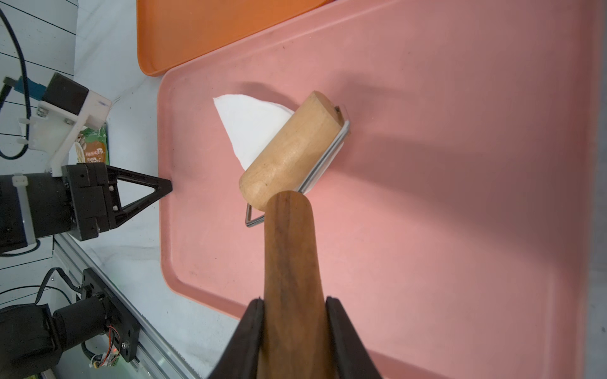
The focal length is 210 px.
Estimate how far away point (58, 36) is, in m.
0.441
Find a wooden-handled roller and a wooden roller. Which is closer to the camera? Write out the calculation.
Wooden-handled roller: at (296, 345), depth ≈ 6.5 cm
Wooden roller: at (279, 170), depth ≈ 15.2 cm
Depths: 6.5 < 15.2
Closer to the camera: wooden-handled roller
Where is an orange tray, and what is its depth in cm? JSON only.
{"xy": [182, 28], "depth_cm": 27.2}
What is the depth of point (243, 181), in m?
0.162
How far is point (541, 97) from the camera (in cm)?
12.6
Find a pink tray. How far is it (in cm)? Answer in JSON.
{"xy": [450, 198], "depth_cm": 14.8}
